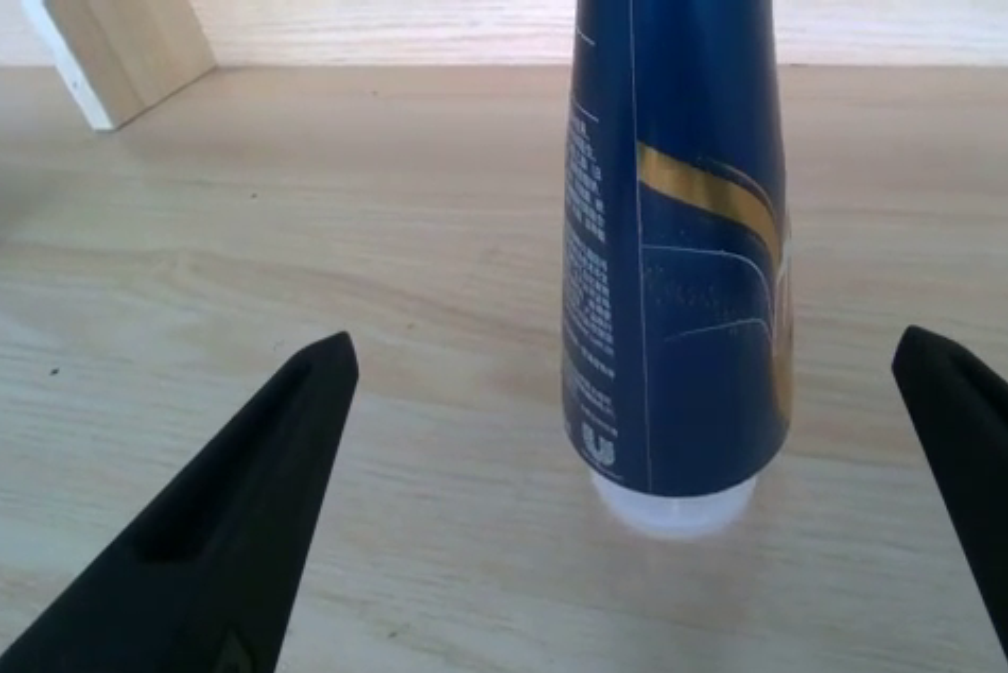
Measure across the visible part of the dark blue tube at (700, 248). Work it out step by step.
True span ≈ 3.8 cm
Opposite edges: (565, 248), (784, 248)
Span in pixels = 784 - 565 = 219 px
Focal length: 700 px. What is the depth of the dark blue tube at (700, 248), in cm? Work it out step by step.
Depth = focal length * true span / span in pixels = 700 * 3.8 / 219 = 12.1 cm
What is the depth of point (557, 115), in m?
0.37
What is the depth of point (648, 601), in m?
0.17
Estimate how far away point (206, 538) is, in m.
0.08
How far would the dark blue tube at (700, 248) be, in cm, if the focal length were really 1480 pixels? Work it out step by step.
Depth = focal length * true span / span in pixels = 1480 * 3.8 / 219 = 25.7 cm
